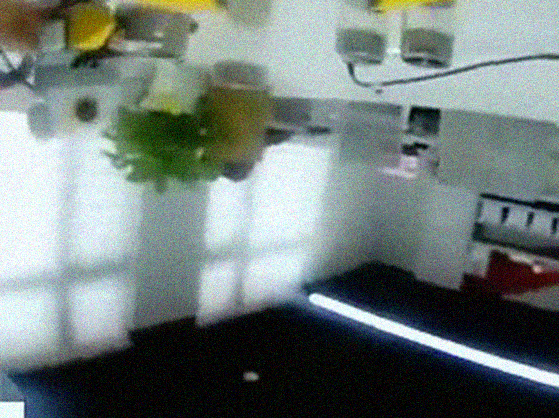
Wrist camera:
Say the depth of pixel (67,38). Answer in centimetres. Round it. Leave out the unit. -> 26
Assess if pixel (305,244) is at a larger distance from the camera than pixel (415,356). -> yes
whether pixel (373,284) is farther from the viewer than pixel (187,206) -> yes
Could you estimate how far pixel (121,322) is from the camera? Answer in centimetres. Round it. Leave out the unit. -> 310
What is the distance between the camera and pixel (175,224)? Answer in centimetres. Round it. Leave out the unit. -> 335
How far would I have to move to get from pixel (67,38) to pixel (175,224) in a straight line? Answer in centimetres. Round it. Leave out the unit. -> 318
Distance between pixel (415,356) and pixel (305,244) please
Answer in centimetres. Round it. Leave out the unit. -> 178
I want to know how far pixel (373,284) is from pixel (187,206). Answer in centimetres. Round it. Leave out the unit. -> 305
